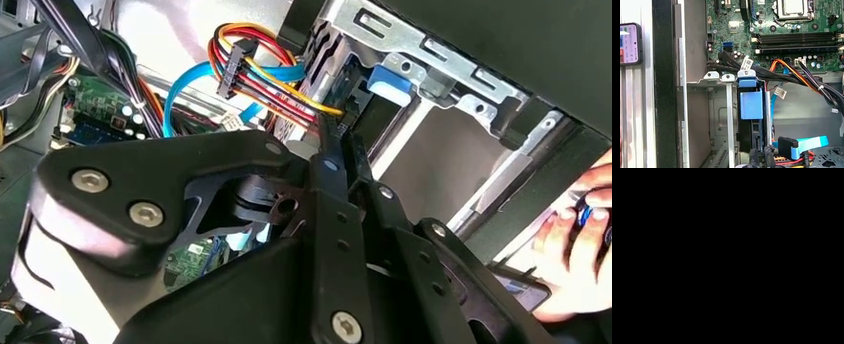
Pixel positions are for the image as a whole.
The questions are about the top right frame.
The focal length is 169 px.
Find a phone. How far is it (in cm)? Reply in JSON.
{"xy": [627, 42], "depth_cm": 31.4}
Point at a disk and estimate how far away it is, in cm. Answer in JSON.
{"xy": [751, 106], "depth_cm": 16.1}
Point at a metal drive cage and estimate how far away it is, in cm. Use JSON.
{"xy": [719, 80], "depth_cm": 17.8}
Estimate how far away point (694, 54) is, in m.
0.24
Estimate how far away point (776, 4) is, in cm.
30.2
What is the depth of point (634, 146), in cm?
32.7
